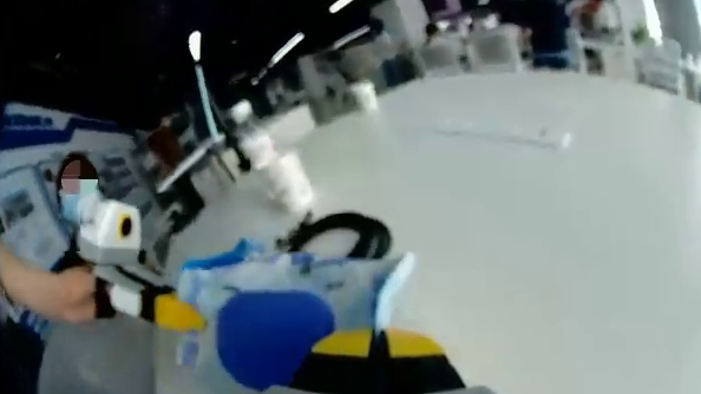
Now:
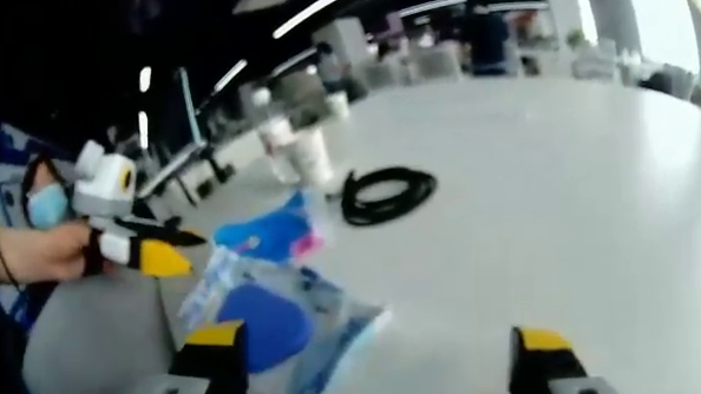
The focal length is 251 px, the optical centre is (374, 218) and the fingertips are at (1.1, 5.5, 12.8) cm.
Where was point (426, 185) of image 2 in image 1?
[379, 240]
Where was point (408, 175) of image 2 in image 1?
[362, 223]
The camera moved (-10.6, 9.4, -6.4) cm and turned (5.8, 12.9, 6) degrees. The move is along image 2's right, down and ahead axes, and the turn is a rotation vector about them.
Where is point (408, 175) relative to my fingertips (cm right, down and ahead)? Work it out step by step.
Same point in image 1: (362, 223)
Lens distortion: small
Without the rotation = (362, 223) rotated by (-5.8, -12.9, -6) degrees = (305, 254)
Parallax in x = 305 − 408 = -103 px
Pixels from centre = 305 − 374 = -69 px
Depth = (focal length × move right − pixels from centre × move ahead) / parallax = (251 × (-10.6) − (-69) × (-6.4)) / (-103) = (-2660.6 − 441.6) / (-103) = -3102.2 / (-103) = 30.1 cm
Right of the camera ≈ 4.2 cm
Down from the camera ≈ -5.3 cm
Offset = (right, down, depth) − fingertips = (4.2, -5.3, 30.1) − (1.1, 5.5, 12.8) = (3.1, -10.8, 17.3) cm
If I closed now, would that point be between the fingertips? no
